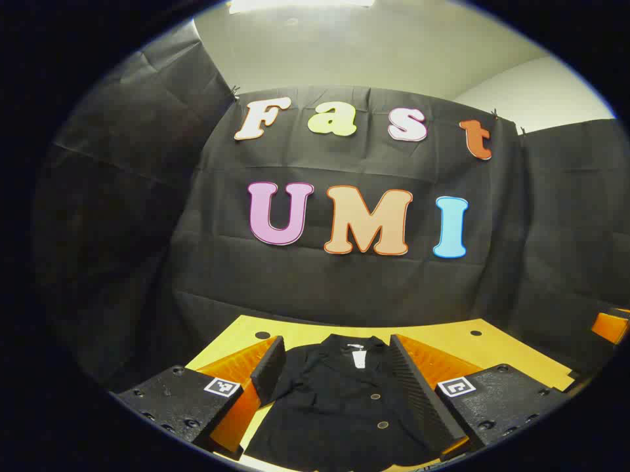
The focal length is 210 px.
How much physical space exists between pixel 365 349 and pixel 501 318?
0.646 meters

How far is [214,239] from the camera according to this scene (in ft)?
2.881

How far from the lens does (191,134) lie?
2.497ft

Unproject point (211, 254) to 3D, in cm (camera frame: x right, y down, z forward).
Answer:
(-48.2, 9.5, 87.4)

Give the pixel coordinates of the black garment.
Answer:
(340, 406)

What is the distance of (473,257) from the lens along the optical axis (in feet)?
2.208

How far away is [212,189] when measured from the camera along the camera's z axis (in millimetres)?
897

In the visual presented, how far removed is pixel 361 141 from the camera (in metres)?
0.809

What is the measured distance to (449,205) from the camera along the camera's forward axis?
2.344 feet

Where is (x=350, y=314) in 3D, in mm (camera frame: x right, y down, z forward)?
(141, 372, 791)

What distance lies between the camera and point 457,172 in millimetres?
702

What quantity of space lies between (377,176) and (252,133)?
657mm

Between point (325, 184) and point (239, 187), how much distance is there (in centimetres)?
39.1

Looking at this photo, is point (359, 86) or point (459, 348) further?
point (359, 86)

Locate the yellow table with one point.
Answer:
(510, 347)

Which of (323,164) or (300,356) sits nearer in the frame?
(300,356)

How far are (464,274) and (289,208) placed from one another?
0.802m

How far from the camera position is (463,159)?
68.1cm

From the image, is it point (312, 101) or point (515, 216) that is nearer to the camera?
point (515, 216)
